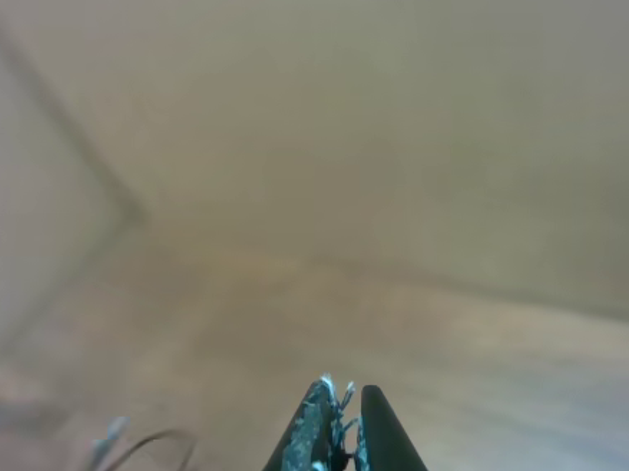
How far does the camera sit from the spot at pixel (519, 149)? Approximately 17.3 inches
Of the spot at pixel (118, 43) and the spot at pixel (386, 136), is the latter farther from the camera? Nope
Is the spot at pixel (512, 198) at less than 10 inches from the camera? Nope
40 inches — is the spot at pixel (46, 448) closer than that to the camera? Yep
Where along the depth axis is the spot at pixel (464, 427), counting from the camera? Approximately 19.9 inches
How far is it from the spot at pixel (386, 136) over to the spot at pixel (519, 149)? Approximately 5.8 inches
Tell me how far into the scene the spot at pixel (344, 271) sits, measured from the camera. Approximately 29.0 inches
